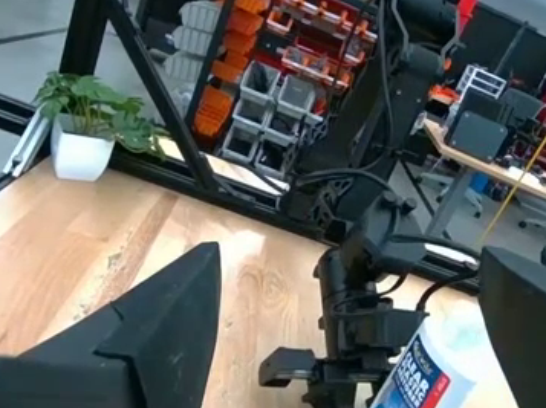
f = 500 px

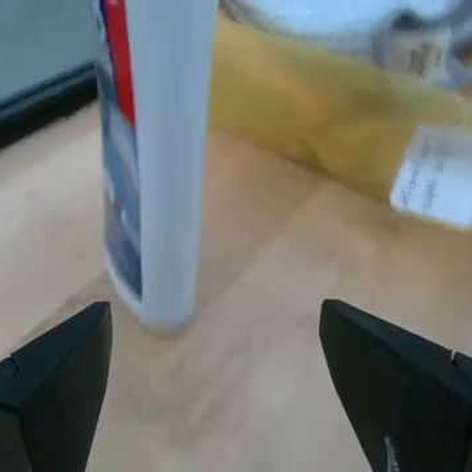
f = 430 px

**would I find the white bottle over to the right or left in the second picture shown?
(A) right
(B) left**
B

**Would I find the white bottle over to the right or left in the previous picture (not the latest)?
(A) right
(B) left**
A

